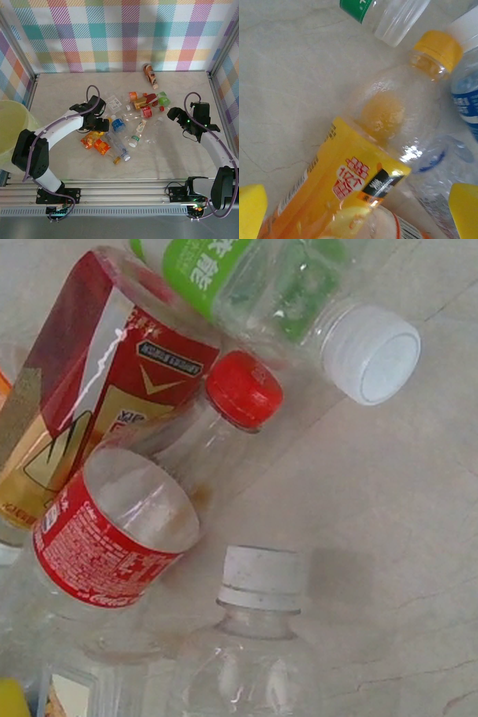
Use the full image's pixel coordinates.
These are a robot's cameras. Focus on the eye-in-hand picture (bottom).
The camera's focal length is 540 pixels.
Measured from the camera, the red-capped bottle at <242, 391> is 213 mm away.
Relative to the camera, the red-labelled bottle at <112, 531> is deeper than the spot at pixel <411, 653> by 31 mm.
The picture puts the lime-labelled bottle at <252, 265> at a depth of 201 mm.
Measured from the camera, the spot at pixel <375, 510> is 215 mm away.
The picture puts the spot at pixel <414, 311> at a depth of 216 mm.
